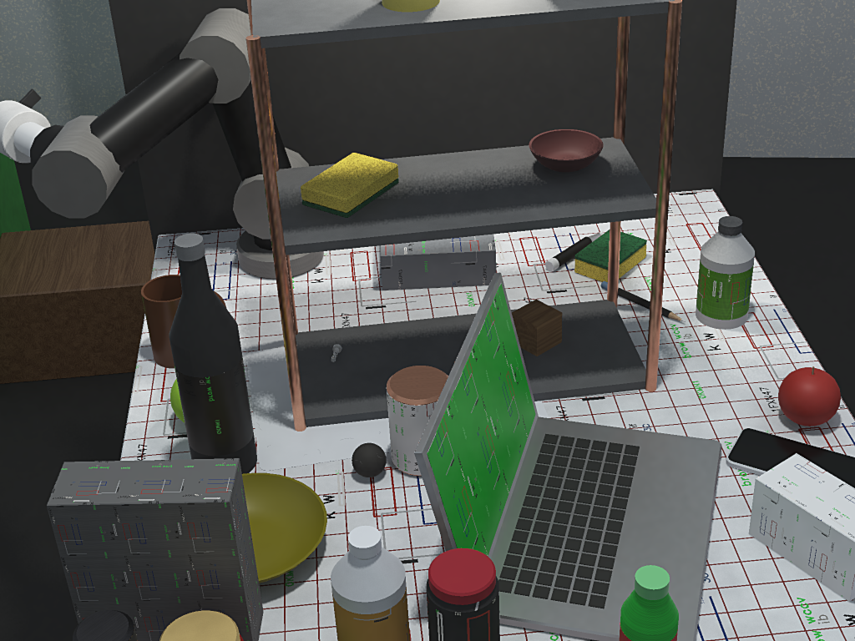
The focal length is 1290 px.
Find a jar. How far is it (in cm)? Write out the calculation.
Location: (462, 597)
Endpoints: (427, 594), (498, 594)
Span in the image = 498 − 427 = 71 px
Actual span ≈ 6.6 cm
Distance from the camera = focal length × actual span / span in the image = 1290 × 6.6 / 71 = 119.9 cm
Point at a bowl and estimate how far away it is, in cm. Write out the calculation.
Location: (565, 149)
Endpoints: (531, 151), (600, 151)
Span in the image = 600 − 531 = 69 px
Actual span ≈ 8.4 cm
Distance from the camera = focal length × actual span / span in the image = 1290 × 8.4 / 69 = 157.0 cm
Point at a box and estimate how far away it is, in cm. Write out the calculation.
Location: (157, 541)
Endpoints: (59, 553), (253, 549)
Span in the image = √((253 − 59)² + (553 − 549)²) = 194 px
Actual span ≈ 18.0 cm
Distance from the camera = focal length × actual span / span in the image = 1290 × 18.0 / 194 = 119.7 cm
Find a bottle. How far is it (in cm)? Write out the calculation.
Location: (725, 277)
Endpoints: (720, 328), (731, 216)
Span in the image = √((731 − 720)² + (328 − 216)²) = 113 px
Actual span ≈ 15.2 cm
Distance from the camera = focal length × actual span / span in the image = 1290 × 15.2 / 113 = 173.5 cm
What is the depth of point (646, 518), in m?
1.39
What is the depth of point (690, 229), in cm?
194.5
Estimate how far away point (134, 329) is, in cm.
306.7
